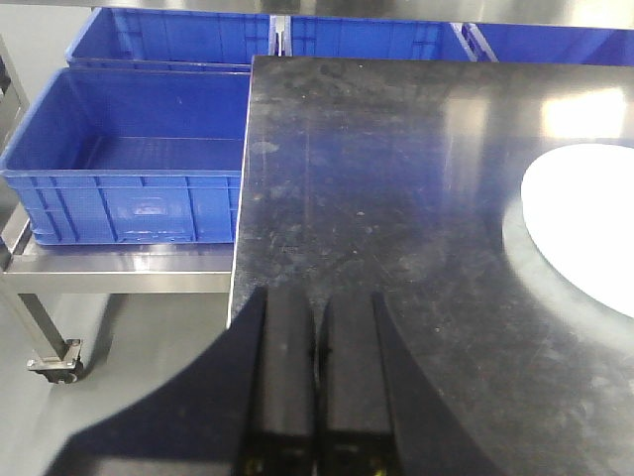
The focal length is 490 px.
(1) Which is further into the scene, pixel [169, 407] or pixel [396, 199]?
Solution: Pixel [396, 199]
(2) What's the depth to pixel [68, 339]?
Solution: Approx. 110.4 centimeters
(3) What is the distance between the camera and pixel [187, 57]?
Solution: Approx. 136.7 centimeters
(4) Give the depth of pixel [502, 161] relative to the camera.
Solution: Approx. 44.0 centimeters
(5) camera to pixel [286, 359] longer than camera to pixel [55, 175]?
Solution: No
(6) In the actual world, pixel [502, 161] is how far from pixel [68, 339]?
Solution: Approx. 101.7 centimeters
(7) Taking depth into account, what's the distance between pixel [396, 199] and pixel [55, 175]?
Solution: Approx. 57.9 centimeters
